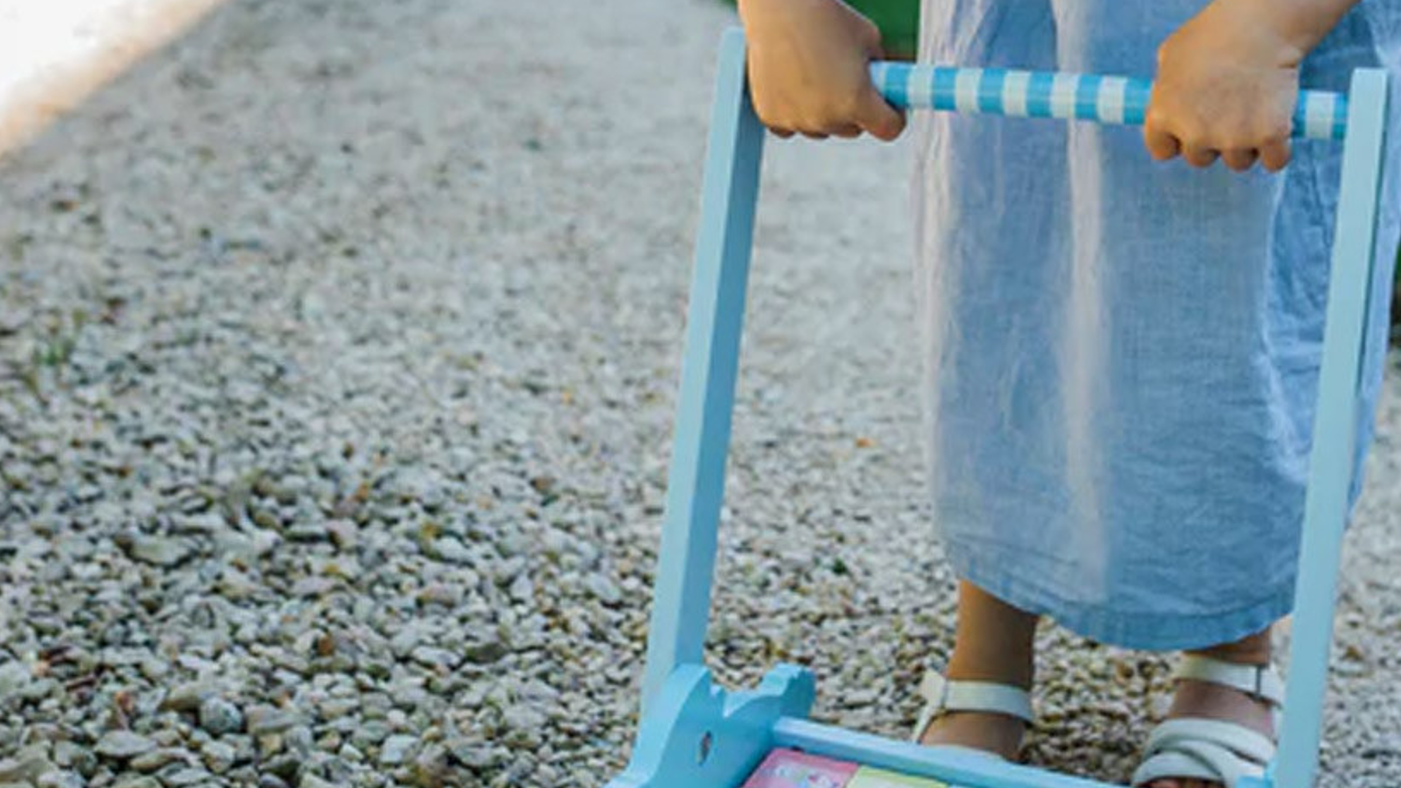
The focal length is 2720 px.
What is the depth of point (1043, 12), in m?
1.244
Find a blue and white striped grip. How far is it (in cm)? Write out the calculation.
Position in the image: (1067, 95)
Opposite edges: (871, 81), (1345, 115)
Span in pixels = sqrt((1345 - 871)**2 + (115 - 81)**2) = 475 px
Actual span ~ 18.8 cm
Depth = focal length * actual span / span in pixels = 2720 * 18.8 / 475 = 107.7 cm
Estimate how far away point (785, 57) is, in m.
1.129
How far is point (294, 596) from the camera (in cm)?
156.0
